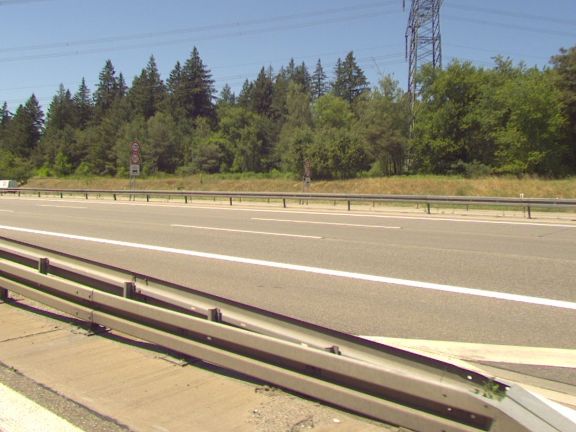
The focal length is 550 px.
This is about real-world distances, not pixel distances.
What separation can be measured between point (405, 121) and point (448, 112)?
7.93 meters

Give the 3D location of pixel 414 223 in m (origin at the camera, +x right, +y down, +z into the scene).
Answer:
(4.07, 0.22, 18.16)

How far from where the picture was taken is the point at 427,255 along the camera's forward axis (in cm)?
1060

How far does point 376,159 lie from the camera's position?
69193 mm

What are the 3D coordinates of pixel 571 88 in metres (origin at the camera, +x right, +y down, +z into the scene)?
(31.23, -13.84, 61.71)

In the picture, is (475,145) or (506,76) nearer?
(506,76)

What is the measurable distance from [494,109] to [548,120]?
667 cm

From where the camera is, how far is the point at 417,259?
33.6ft

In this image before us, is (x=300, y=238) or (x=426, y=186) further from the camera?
(x=426, y=186)

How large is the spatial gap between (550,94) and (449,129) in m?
13.6

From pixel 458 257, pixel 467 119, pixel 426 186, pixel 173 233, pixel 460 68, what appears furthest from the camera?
pixel 460 68

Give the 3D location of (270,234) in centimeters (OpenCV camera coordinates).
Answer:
(-49, 46, 1478)

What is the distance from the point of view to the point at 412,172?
70.5 metres

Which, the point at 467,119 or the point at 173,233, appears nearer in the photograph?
the point at 173,233

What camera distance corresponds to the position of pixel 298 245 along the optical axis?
12235 millimetres

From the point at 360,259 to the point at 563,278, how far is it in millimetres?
3313

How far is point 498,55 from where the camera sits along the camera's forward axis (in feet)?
207

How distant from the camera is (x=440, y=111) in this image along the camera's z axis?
66.7 metres

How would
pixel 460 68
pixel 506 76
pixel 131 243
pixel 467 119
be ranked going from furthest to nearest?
pixel 460 68 → pixel 467 119 → pixel 506 76 → pixel 131 243

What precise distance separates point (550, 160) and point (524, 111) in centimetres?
562

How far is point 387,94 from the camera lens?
7179cm

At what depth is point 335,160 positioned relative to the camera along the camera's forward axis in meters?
68.2

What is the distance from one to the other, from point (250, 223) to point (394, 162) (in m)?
56.4
